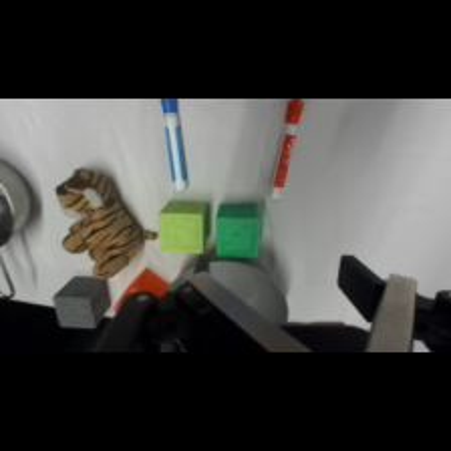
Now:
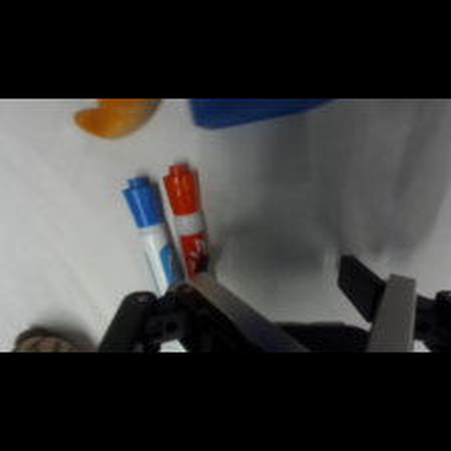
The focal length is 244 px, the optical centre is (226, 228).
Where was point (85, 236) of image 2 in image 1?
[133, 116]
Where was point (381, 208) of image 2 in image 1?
[281, 127]
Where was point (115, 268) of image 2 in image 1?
[146, 138]
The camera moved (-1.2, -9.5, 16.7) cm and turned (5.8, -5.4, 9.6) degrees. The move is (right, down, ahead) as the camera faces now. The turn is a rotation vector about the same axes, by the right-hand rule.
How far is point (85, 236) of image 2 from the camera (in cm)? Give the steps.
Same point in image 1: (133, 116)
Lens distortion: small
With the camera's turn undone = (133, 116) rotated by (-5.8, 5.4, -9.6) degrees = (147, 161)
Parallax in y = 161 - 236 = -75 px
Pixels from centre = 161 - 228 = -67 px
Depth = (focal length * move down - pixels from centre * move ahead) / parallax = (244 * (-9.5) - (-67) * 16.7) / (-75) = (-2318 - (-1118.9)) / (-75) = -1199.1 / (-75) = 16.0 cm
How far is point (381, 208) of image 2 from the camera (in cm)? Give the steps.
Same point in image 1: (281, 127)
Lens distortion: small
With the camera's turn undone = (281, 127) rotated by (-5.8, 5.4, -9.6) degrees = (288, 143)
Parallax in x = 288 - 381 = -93 px
Pixels from centre = 288 - 226 = 62 px
Depth = (focal length * move right - pixels from centre * move ahead) / parallax = (244 * (-1.2) - 62 * 16.7) / (-93) = (-292.8 - 1035.4) / (-93) = -1328.2 / (-93) = 14.3 cm
